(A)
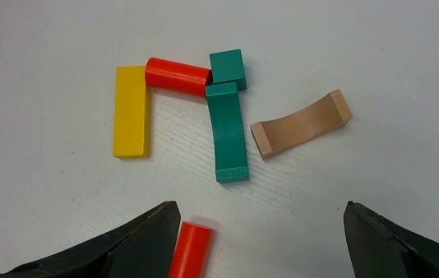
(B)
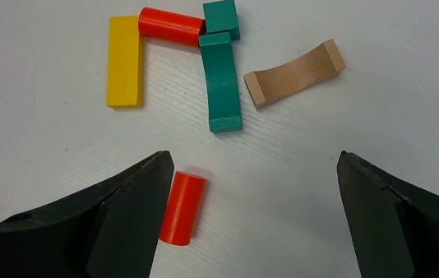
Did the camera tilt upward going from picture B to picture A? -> Yes
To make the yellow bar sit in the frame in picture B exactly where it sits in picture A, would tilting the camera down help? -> No
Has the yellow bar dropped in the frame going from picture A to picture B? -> No
